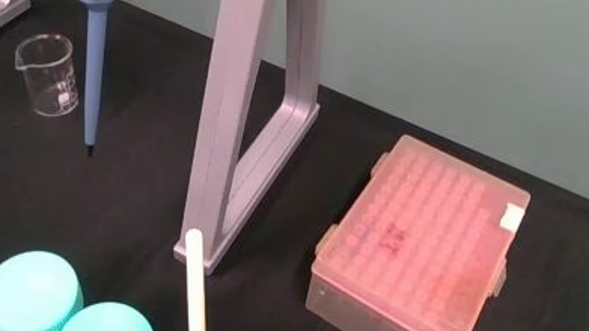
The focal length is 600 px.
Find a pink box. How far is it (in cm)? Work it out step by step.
Location: (411, 262)
Opposite edges: (350, 209), (488, 295)
Apparent span = √((488 − 350)² + (295 − 209)²) = 163 px
True span ≈ 8.2 cm
Distance from the camera = focal length × true span / apparent span = 600 × 8.2 / 163 = 30.2 cm
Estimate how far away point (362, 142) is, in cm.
44.1
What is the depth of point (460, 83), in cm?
73.4
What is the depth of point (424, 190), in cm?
34.7
